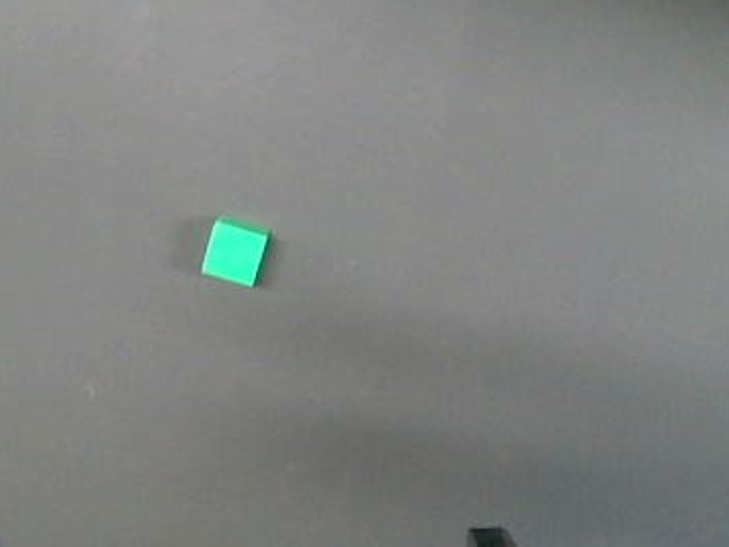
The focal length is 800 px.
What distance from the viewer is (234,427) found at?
57.8 cm

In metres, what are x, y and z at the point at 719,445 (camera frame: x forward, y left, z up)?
(0.613, -0.262, -0.128)

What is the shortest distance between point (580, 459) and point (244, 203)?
31.2 cm

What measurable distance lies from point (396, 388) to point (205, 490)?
0.16m

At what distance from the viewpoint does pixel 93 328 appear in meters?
0.56

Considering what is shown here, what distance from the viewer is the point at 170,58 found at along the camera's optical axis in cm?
52.6

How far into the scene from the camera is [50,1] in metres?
0.51

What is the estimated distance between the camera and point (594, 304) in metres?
0.58

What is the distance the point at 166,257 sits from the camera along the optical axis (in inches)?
21.66

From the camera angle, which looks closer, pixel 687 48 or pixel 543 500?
pixel 687 48

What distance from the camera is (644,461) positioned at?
610 mm

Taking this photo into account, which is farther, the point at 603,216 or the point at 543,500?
the point at 543,500

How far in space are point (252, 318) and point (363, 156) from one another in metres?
0.14

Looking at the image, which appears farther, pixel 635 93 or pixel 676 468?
pixel 676 468

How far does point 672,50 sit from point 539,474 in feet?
1.03

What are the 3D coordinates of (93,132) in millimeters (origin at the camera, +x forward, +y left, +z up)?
(531, 186, 97)

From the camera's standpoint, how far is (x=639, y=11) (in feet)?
1.79

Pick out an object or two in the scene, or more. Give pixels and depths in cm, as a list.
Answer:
- green cube (234,255): 53.7 cm
